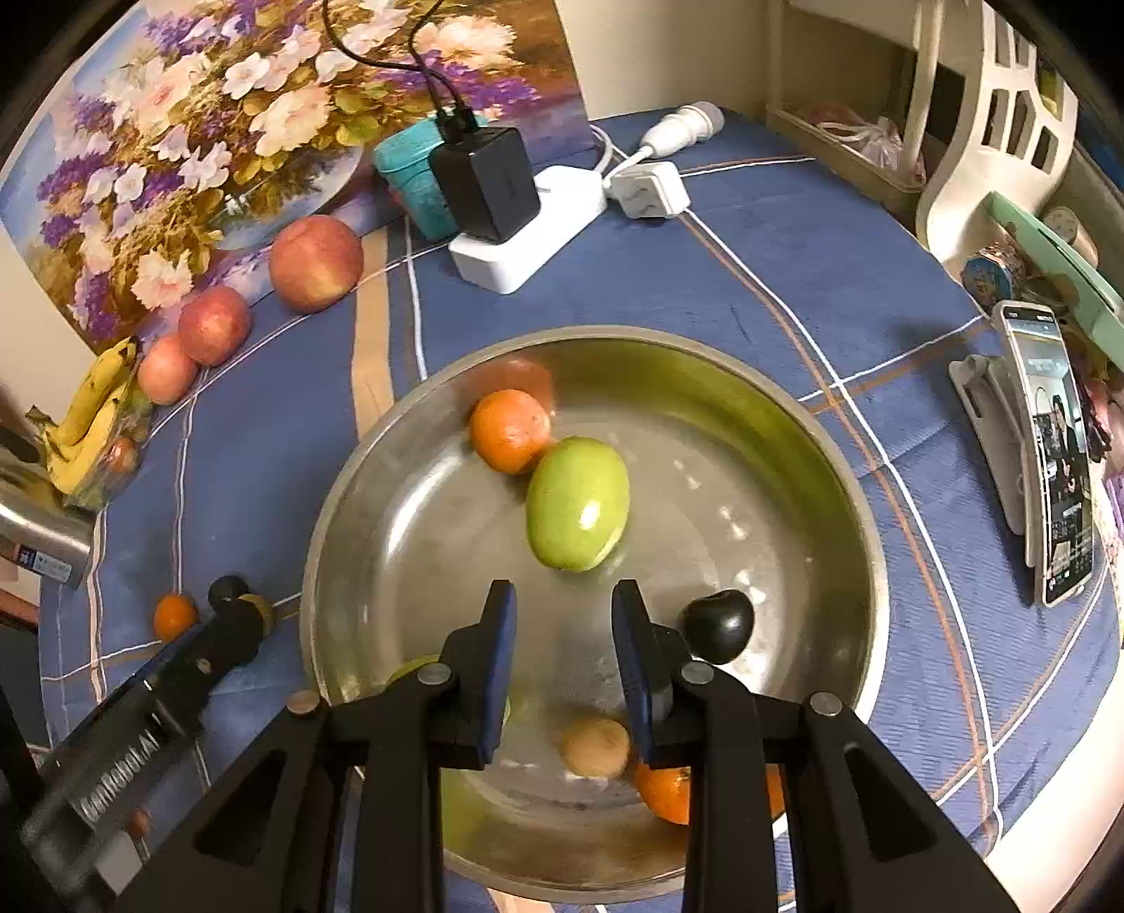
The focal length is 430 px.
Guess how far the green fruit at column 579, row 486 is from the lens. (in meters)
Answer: 0.152m.
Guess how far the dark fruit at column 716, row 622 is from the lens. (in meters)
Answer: 0.139m.
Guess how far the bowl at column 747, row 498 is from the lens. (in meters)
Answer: 0.171m.
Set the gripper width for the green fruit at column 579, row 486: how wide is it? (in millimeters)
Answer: 37mm.
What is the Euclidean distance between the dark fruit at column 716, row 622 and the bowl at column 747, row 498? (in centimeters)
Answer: 5.9cm.
